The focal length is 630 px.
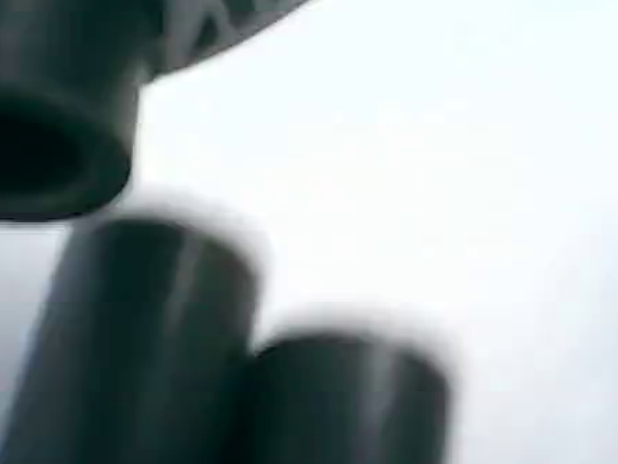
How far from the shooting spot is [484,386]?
0.624 feet

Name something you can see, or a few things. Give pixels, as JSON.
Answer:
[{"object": "held sleeve", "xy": [2, 133]}]

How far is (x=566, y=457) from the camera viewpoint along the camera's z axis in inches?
7.99

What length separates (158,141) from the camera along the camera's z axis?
0.155m

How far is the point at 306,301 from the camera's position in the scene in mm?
176

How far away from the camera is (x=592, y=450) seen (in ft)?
0.663

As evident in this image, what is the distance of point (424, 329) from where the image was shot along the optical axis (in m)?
0.182

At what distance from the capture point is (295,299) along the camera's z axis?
0.577ft

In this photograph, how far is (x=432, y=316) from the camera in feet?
0.590
